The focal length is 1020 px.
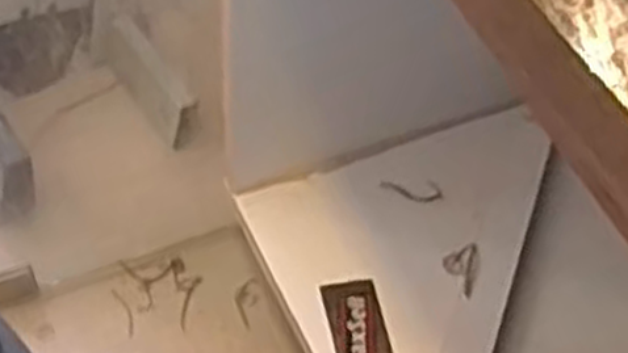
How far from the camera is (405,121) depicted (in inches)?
36.10

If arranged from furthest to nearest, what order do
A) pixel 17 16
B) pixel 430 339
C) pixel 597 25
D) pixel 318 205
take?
1. pixel 17 16
2. pixel 318 205
3. pixel 430 339
4. pixel 597 25

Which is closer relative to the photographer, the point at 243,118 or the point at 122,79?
the point at 243,118

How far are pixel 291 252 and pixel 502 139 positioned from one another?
208 mm

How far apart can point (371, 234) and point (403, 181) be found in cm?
6.1

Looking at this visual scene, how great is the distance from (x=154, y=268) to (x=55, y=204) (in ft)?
0.467

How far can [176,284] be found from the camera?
3.195 feet

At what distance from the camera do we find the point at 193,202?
3.341 feet

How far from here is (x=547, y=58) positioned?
370mm

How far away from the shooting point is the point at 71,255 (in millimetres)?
979

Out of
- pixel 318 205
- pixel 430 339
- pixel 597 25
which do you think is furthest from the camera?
pixel 318 205

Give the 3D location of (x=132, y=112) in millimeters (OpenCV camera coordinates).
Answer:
(-201, -71, 1114)

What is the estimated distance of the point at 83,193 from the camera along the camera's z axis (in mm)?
1037

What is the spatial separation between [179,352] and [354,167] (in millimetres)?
236

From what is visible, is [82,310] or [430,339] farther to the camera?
[82,310]

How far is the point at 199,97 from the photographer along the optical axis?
1.086 metres

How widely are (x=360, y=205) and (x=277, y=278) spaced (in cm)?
10.0

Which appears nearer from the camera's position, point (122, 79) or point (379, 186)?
point (379, 186)

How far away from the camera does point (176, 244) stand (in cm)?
99.3

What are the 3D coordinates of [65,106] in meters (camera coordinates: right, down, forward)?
(-0.284, -0.080, 1.144)

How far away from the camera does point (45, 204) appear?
104.8 centimetres

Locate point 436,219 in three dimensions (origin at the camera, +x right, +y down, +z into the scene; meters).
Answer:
(0.100, 0.036, 0.858)

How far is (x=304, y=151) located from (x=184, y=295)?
0.635ft
